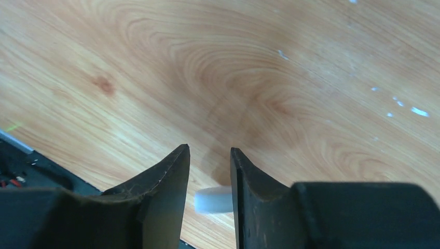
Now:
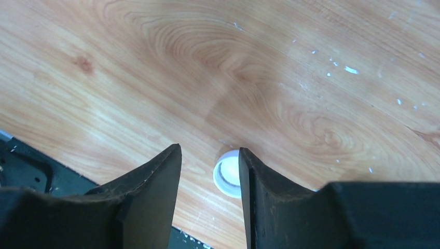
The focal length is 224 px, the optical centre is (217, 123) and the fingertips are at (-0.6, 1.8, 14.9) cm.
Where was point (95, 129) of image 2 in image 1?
[116, 150]
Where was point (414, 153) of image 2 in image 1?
out of view
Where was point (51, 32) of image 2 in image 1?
[70, 50]
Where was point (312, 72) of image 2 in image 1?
[369, 111]
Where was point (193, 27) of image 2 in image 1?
[229, 52]
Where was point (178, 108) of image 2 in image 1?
[206, 137]
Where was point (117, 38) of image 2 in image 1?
[140, 59]
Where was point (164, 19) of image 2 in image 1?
[196, 43]
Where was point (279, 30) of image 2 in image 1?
[334, 62]
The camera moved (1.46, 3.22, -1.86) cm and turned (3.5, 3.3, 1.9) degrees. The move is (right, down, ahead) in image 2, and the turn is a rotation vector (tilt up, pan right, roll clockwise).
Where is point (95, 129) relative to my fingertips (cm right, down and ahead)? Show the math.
Same point in image 1: (116, 150)
Lens distortion: small
With the camera's turn undone = (116, 150) rotated by (-3.5, -3.3, -1.9) degrees = (100, 169)
Disparity in y = 169 - 129 = 40 px
Pixels from centre = 169 - 123 = 46 px
Depth = (focal length × move down - pixels from centre × move ahead) / disparity = (224 × 3.22 - 46 × (-1.86)) / 40 = (721.28 - (-85.56)) / 40 = 806.84 / 40 = 20.2 cm
Right of the camera = (x - centre x) × depth / focal length = (95 - 217) × 20.2 / 224 = -11.0 cm
Down from the camera = (y - centre y) × depth / focal length = (129 - 123) × 20.2 / 224 = 0.5 cm
Offset = (right, down, depth) - fingertips = (-11.0, 0.5, 20.2) - (-0.6, 1.8, 14.9) = (-10.4, -1.3, 5.3) cm
Would closing now pinch that exact spot? no
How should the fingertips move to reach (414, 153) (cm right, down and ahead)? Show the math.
Same point in image 1: out of view, so can't triangulate
Depth ≈ 15.5 cm
Right of the camera ≈ 13.8 cm
Down from the camera ≈ 2.1 cm
Offset = (right, down, depth) - fingertips = (13.8, 2.1, 15.5) - (-0.6, 1.8, 14.9) = (14.4, 0.3, 0.6) cm
Would closing now pinch that exact spot? no
